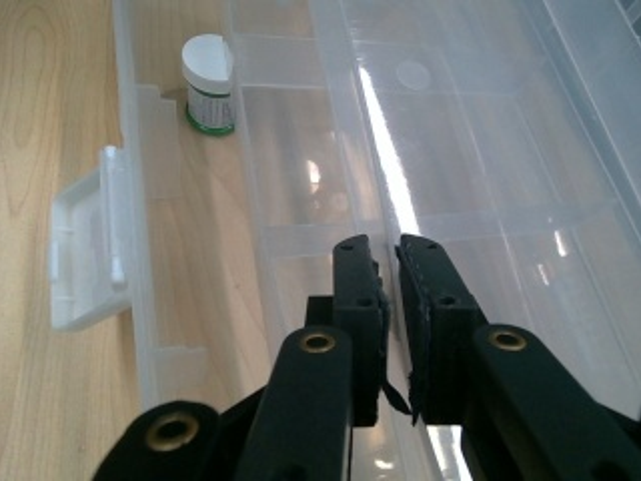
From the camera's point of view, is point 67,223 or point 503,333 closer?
point 503,333

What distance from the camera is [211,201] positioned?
0.300m

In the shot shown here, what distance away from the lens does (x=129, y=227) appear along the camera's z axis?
0.178 m

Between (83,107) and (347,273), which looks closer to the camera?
(347,273)

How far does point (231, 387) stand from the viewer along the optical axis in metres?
0.253

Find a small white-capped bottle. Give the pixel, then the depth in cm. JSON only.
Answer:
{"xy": [207, 83], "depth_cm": 28.0}

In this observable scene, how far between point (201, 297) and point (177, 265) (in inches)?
1.01

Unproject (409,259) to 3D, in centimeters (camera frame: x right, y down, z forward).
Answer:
(2.2, 0.5, 10.4)

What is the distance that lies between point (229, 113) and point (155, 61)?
83 millimetres

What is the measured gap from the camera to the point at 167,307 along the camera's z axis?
264 mm

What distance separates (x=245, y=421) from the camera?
0.067 m

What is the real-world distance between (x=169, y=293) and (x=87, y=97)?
155mm

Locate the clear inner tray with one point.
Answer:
(483, 151)

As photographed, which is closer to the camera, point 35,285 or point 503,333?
point 503,333

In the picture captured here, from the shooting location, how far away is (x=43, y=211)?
27.1 centimetres

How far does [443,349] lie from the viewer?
7.9cm

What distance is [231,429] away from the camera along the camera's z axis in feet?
0.207

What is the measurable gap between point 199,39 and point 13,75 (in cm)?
13.2

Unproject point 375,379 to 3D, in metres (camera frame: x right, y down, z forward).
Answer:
(0.010, 0.026, 0.080)
